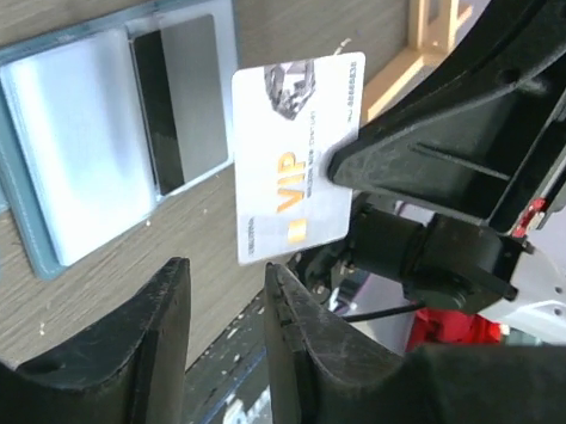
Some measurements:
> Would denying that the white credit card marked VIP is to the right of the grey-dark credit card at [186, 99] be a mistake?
yes
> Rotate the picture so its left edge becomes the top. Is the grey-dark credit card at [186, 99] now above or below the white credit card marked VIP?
above
